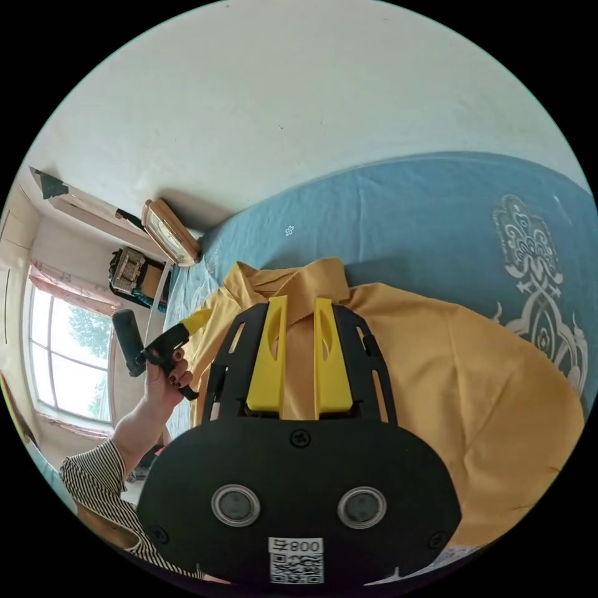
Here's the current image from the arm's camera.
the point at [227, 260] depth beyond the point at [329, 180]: 8.4 inches
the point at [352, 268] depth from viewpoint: 10.1 inches
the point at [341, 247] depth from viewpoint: 11.1 inches
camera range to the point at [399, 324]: 7.3 inches
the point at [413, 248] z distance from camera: 8.1 inches
